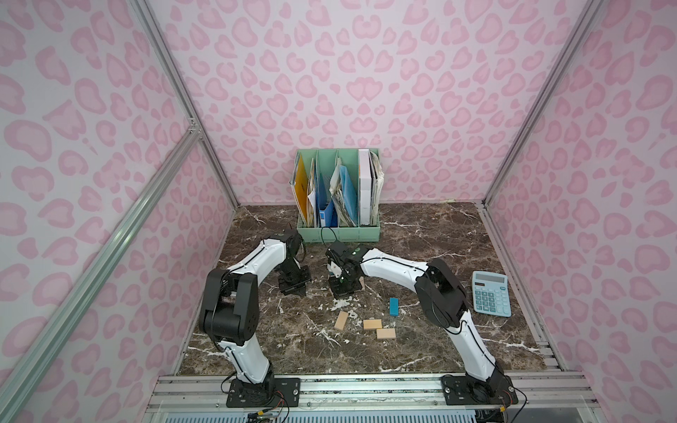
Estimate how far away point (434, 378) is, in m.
0.786
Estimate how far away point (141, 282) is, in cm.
72.9
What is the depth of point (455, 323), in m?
0.567
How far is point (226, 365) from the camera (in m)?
0.803
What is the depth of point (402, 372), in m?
0.792
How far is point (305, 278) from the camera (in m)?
0.818
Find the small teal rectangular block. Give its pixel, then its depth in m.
(394, 303), 0.915 m
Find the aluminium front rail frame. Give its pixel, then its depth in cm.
(183, 397), 74.8 cm
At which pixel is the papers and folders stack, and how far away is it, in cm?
(330, 193), 96.0 cm
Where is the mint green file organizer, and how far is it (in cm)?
(338, 190), 95.9 cm
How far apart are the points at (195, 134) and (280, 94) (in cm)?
32.5
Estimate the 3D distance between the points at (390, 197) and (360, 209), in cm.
24.5
